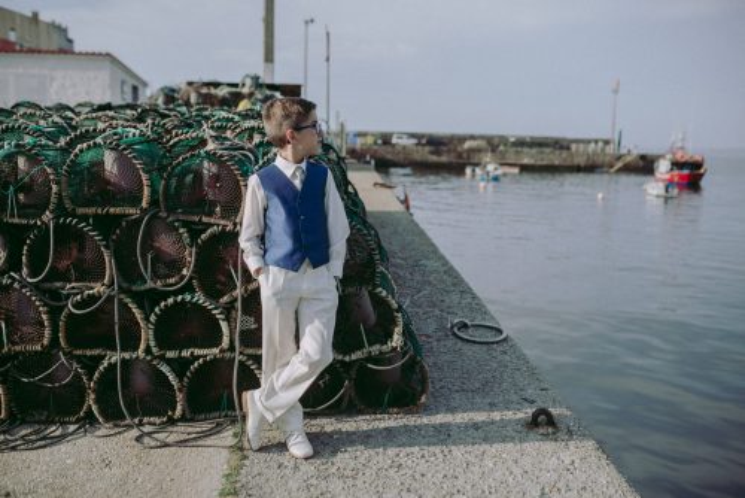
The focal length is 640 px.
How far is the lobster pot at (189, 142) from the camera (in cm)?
452.0
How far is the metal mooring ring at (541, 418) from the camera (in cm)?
396.7
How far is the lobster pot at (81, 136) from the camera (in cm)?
442.8
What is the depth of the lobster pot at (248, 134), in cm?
539.8
